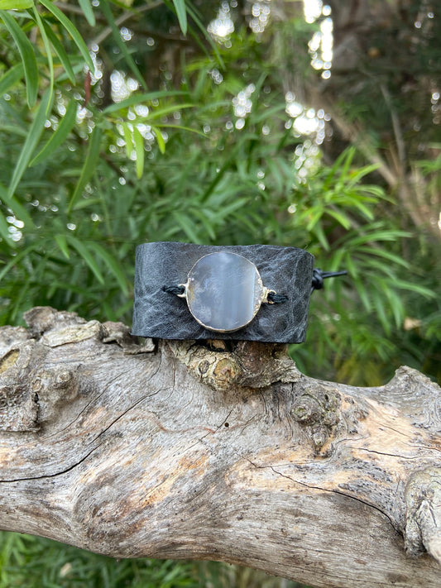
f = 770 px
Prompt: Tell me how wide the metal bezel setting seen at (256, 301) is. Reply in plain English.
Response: I'd say 1.3 in.

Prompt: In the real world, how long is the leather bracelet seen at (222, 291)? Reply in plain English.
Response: Best guess, 2.5 in.

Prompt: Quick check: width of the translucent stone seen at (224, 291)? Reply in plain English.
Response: Something like 1.1 in.

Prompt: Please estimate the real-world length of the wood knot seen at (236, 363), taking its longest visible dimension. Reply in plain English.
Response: It's 1.9 in long.

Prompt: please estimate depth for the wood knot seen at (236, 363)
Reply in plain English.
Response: The wood knot seen at (236, 363) sits about 10.5 in away.

